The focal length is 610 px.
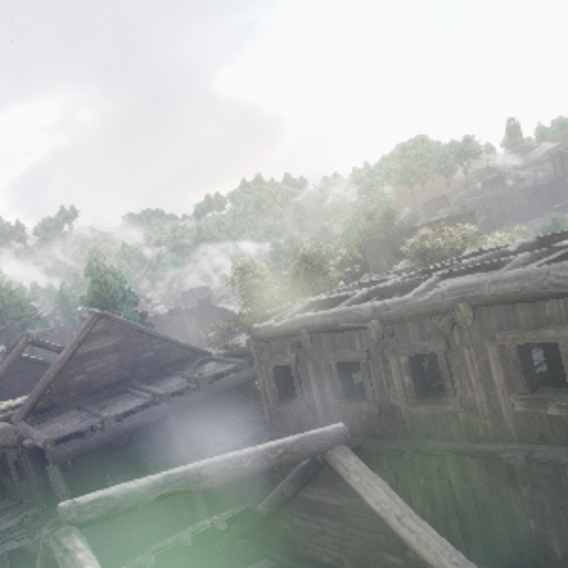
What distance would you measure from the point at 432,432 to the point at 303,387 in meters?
3.77

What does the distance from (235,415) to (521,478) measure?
55.2 feet

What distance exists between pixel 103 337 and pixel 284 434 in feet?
34.4

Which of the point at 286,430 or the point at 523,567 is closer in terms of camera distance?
the point at 523,567

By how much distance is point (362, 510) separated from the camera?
9986mm

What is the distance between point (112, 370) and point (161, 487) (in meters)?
15.1

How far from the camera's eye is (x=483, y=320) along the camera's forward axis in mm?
10697

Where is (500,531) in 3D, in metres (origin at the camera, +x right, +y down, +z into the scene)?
(4.04, 4.69, 11.09)

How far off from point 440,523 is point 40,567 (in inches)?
308

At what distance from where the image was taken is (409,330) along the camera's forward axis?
1200 centimetres

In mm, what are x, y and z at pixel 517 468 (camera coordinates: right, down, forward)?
(4113, 3339, 10627)

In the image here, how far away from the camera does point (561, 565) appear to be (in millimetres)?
10314

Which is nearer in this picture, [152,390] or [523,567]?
[523,567]

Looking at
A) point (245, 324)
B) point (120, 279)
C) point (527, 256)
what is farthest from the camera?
point (120, 279)

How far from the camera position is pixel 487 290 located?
34.4ft

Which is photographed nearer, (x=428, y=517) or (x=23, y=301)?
(x=428, y=517)

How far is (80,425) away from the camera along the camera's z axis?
65.1 feet

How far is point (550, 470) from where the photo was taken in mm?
10181

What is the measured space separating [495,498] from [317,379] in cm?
485

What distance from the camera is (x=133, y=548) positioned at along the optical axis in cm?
2141

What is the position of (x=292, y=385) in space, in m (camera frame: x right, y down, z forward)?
(0.21, 2.92, 16.57)

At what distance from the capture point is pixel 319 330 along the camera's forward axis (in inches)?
549

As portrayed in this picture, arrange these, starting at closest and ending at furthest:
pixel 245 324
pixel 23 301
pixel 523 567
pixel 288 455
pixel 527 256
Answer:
pixel 288 455 → pixel 523 567 → pixel 527 256 → pixel 245 324 → pixel 23 301
